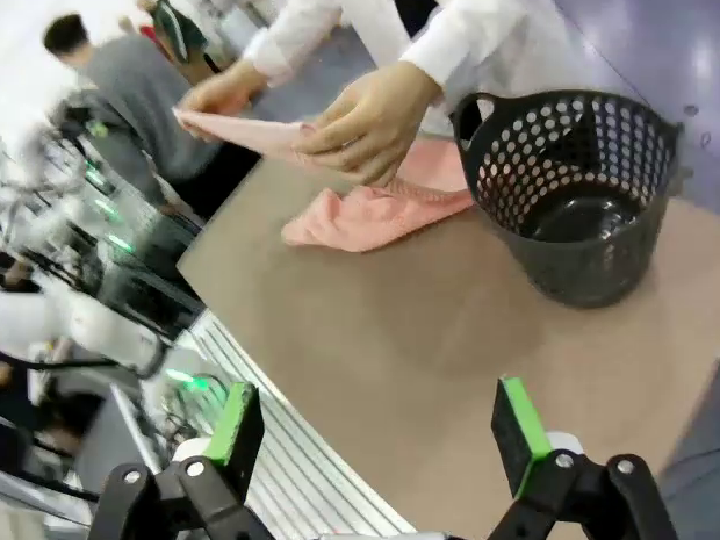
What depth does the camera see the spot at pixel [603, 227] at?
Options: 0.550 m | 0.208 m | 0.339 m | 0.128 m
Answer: 0.550 m
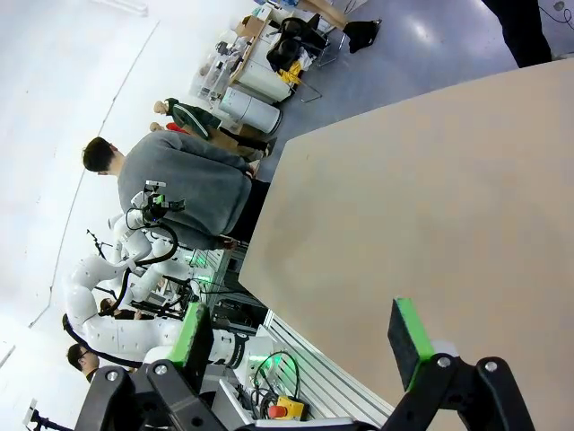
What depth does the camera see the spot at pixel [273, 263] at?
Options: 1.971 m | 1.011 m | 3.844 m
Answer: 1.011 m
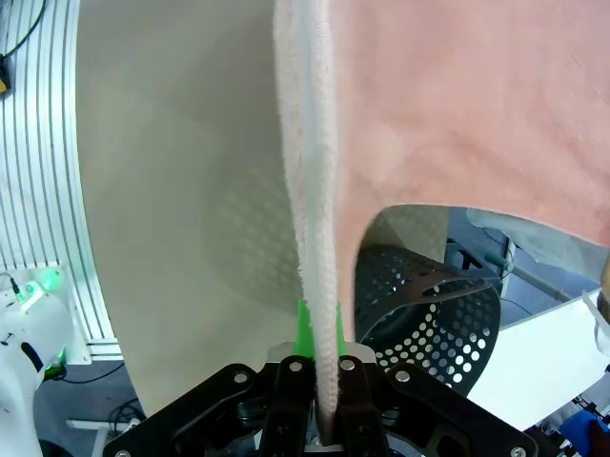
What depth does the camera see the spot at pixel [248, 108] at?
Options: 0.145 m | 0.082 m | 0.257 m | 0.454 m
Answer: 0.454 m
